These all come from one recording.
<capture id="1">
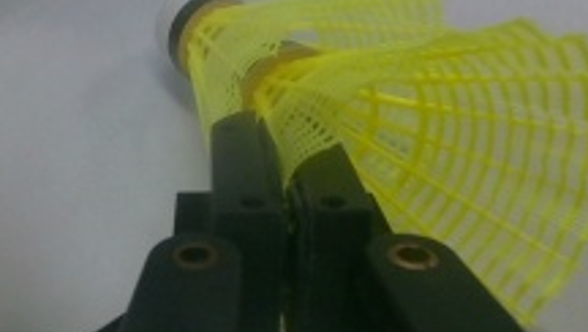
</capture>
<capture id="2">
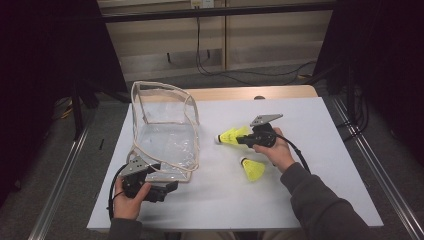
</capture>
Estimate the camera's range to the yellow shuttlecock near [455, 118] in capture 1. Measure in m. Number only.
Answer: 0.130
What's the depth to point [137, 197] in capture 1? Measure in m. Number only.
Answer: 0.155
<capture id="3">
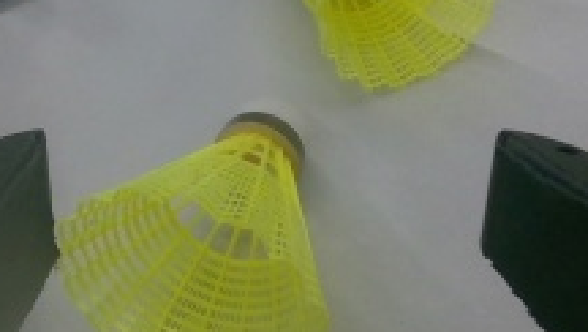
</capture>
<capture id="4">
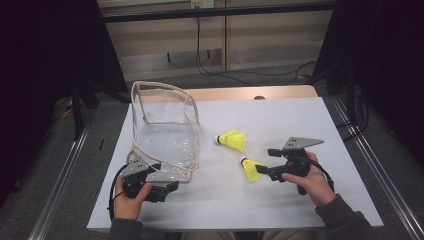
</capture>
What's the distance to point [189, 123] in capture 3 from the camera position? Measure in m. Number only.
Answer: 0.208
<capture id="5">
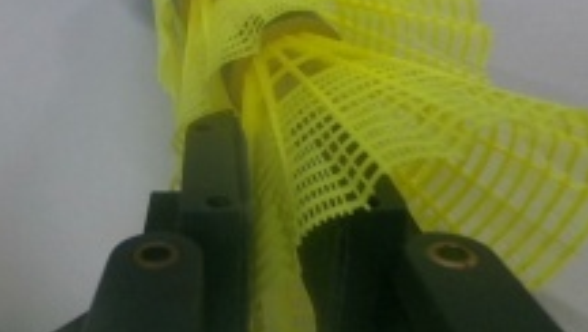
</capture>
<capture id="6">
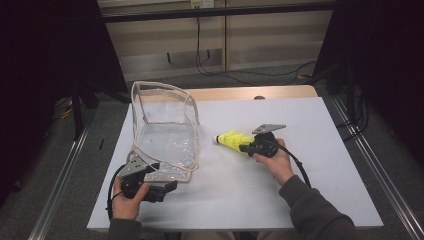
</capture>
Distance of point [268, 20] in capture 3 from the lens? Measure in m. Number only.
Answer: 0.238
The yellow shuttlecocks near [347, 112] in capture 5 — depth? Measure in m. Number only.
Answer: 0.092
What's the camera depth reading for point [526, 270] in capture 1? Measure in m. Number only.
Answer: 0.125
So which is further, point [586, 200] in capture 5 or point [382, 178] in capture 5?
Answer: point [586, 200] in capture 5
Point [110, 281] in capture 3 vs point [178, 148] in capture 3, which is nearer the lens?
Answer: point [110, 281] in capture 3
